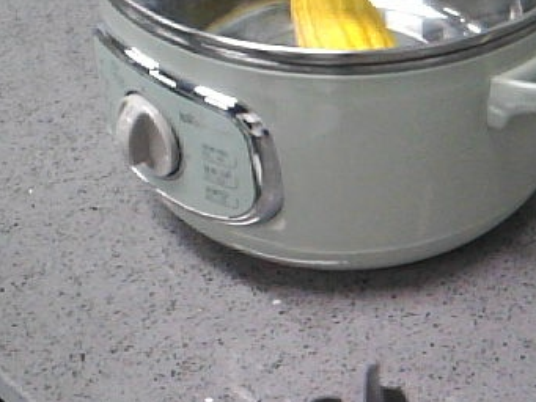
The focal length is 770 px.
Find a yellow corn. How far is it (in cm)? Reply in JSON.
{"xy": [335, 16], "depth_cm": 40.6}
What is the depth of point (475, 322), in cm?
38.3
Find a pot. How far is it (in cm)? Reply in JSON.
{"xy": [307, 157], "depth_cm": 32.2}
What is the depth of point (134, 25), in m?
0.327
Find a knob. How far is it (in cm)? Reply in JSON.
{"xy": [146, 135], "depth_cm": 34.5}
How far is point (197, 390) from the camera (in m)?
0.356
